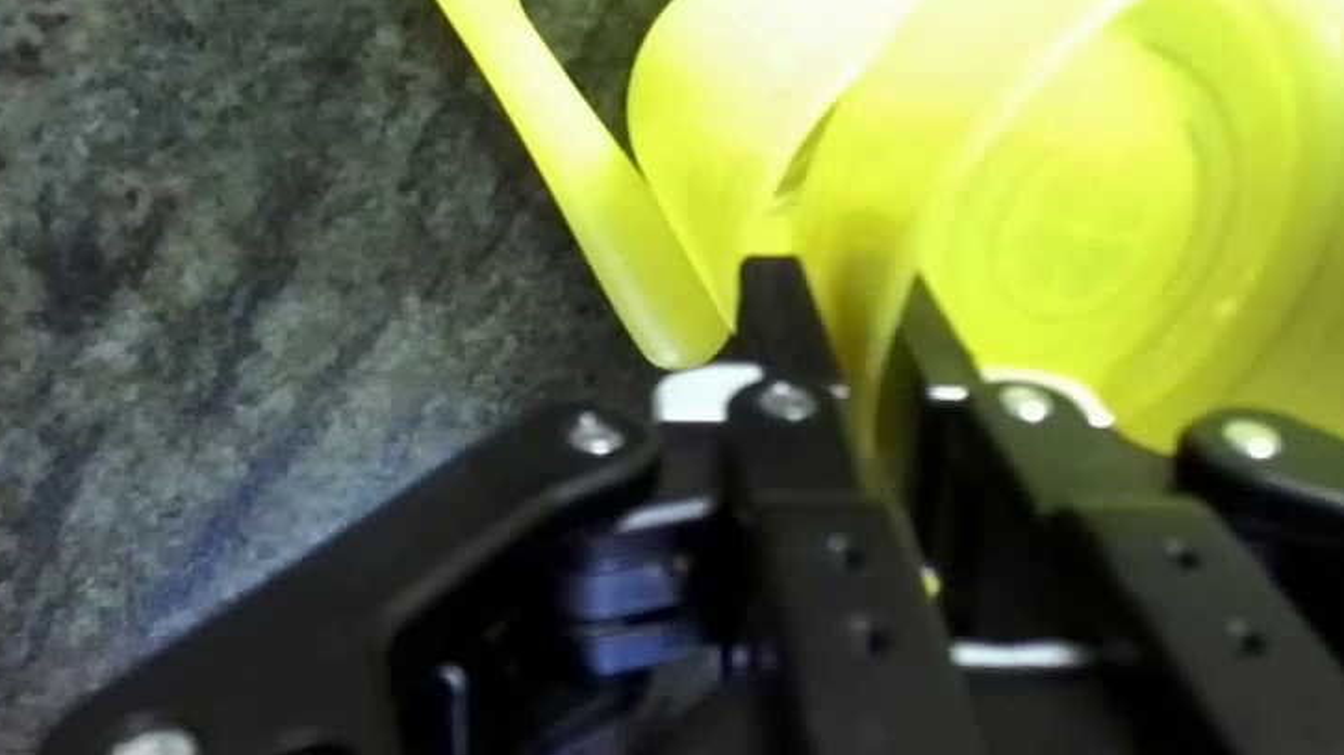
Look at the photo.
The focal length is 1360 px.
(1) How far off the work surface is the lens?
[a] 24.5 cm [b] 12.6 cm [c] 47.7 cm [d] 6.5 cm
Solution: a
